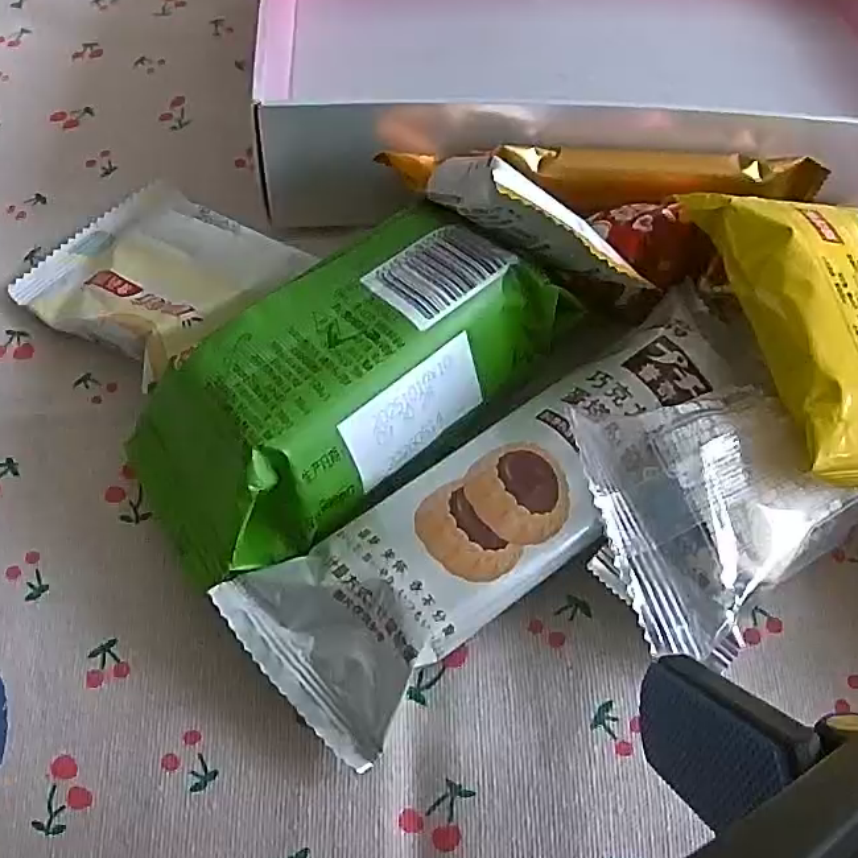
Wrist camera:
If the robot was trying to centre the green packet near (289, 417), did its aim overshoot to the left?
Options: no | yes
no
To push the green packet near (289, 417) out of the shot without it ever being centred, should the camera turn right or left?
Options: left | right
right
